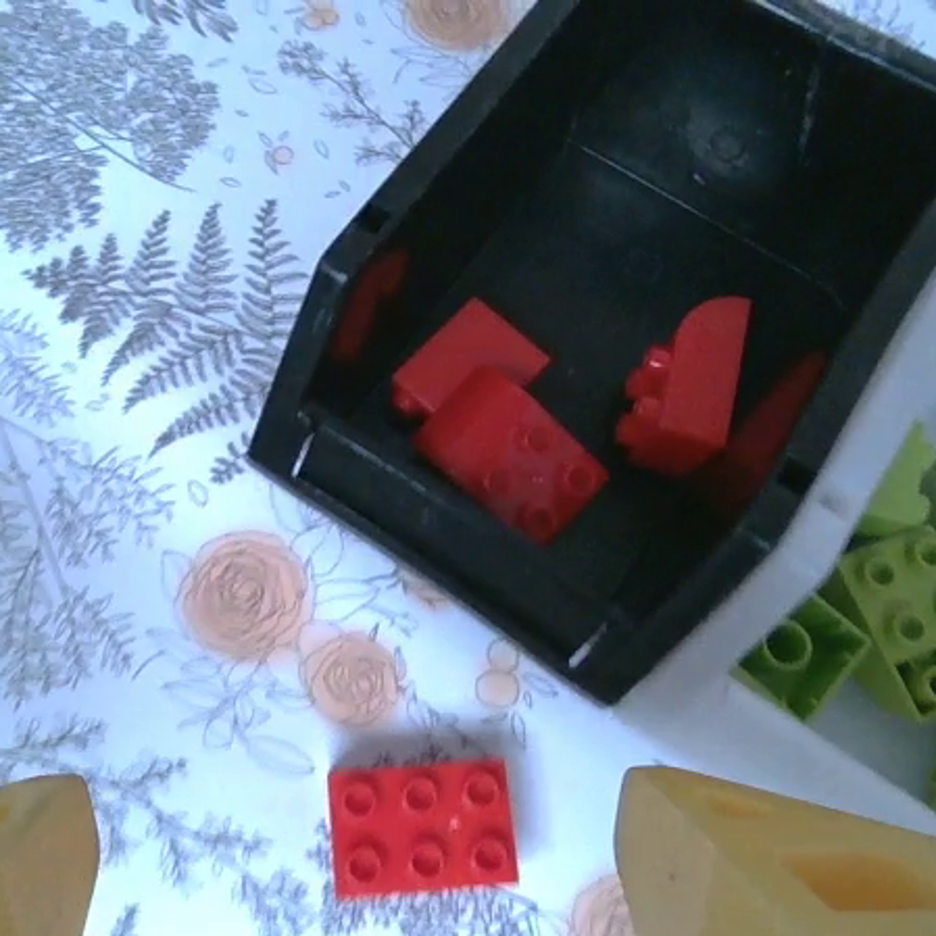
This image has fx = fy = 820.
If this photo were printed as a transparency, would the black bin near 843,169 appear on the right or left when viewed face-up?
Right.
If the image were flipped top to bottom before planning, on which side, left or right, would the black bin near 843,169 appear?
Right.
